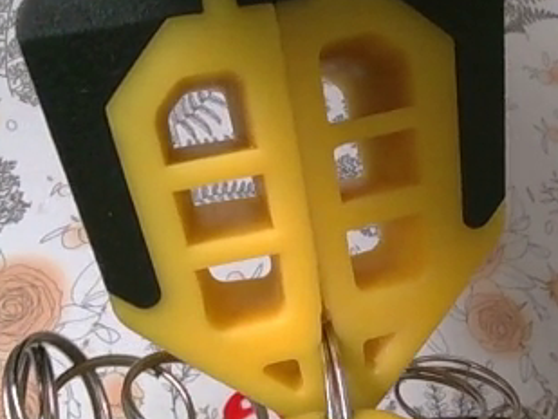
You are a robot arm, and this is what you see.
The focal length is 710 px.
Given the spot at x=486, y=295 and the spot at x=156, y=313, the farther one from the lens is the spot at x=486, y=295.
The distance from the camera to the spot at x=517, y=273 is 32 centimeters.
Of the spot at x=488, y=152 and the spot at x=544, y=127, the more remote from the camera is the spot at x=544, y=127.
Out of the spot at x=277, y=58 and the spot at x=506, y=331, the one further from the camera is the spot at x=506, y=331.
